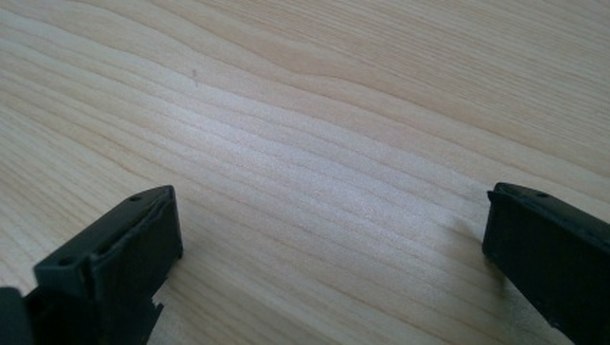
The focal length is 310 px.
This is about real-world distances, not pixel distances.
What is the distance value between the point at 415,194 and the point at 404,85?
1.79 inches

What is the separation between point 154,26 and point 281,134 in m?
0.08

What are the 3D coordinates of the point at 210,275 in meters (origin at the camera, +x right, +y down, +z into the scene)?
(-0.027, 0.030, 0.091)

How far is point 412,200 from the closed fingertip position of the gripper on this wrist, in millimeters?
28

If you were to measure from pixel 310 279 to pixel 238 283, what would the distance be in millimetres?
21

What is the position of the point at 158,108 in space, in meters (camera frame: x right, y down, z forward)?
(-0.055, -0.024, 0.117)

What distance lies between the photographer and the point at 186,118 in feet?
0.38

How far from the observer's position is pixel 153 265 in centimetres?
7.2

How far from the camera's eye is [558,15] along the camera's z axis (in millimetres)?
138

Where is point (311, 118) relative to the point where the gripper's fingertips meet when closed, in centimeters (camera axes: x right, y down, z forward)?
(-0.6, -2.6, 0.3)

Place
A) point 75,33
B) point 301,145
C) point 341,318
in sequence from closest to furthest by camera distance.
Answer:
point 341,318 < point 301,145 < point 75,33

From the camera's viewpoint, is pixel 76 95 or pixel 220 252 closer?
pixel 220 252

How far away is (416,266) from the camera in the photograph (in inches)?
3.68

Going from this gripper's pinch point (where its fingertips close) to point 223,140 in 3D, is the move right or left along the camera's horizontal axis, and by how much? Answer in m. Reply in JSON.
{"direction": "left", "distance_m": 0.038}

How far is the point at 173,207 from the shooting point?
0.262 feet

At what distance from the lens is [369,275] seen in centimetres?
9.2

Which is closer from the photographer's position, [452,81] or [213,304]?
[213,304]

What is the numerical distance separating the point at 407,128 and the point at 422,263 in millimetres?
48

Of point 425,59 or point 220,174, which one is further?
point 425,59

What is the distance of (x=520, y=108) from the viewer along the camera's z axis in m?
0.12

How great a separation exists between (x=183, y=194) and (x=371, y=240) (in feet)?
0.20

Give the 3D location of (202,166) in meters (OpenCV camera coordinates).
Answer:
(-0.035, -0.002, 0.106)

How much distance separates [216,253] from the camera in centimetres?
9.4

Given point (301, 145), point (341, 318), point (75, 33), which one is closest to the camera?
point (341, 318)

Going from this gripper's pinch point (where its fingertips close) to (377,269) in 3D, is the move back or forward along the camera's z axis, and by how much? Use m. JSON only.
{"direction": "back", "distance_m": 0.019}

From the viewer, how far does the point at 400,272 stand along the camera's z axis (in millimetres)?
93

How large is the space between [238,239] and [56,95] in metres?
0.09
